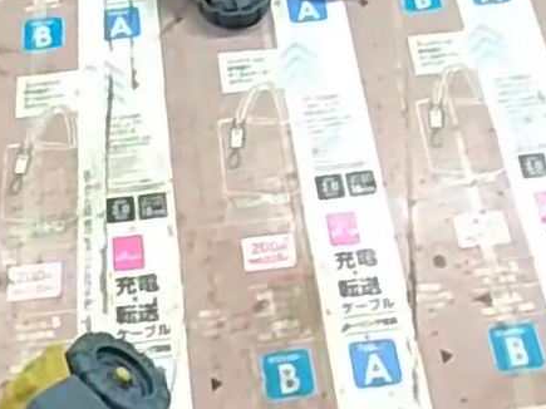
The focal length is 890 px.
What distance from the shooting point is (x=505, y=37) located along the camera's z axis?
44.9 centimetres

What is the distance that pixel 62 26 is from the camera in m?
0.45

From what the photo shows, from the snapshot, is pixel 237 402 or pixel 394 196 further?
pixel 394 196

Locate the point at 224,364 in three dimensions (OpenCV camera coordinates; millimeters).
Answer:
(-20, 66, 367)

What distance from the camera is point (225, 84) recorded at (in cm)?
43.2

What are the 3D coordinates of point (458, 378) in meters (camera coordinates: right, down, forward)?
(0.076, 0.071, 0.367)

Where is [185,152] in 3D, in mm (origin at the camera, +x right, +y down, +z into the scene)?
(-41, -24, 414)

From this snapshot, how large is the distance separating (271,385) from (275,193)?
0.293 feet

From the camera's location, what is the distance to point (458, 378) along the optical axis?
36.7 cm

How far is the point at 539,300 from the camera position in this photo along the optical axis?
38.1cm

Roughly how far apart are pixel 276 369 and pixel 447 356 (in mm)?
71

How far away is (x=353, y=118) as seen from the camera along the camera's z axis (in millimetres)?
423

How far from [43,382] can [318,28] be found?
24.5 cm

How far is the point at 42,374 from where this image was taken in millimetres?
276

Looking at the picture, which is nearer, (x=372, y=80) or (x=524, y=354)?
(x=524, y=354)

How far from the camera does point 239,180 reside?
408 mm

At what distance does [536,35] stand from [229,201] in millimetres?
180

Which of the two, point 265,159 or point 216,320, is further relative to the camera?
point 265,159

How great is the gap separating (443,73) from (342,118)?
0.189ft

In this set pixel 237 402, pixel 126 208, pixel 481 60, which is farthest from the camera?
pixel 481 60

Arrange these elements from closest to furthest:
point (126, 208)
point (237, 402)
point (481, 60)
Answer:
point (237, 402)
point (126, 208)
point (481, 60)

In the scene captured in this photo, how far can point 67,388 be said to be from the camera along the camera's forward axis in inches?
10.83

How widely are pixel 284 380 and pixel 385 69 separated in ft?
0.54
